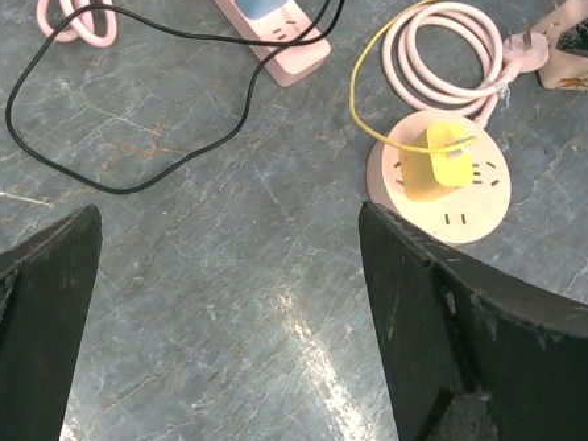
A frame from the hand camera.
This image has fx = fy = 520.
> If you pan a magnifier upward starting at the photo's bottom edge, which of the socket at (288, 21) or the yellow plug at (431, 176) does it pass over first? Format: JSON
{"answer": "the yellow plug"}
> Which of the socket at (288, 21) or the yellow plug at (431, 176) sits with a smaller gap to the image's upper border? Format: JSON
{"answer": "the socket"}
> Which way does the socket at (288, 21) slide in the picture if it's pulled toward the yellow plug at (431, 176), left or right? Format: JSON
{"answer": "right"}
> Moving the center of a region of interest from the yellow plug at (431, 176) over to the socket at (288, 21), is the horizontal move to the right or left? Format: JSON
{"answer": "left"}
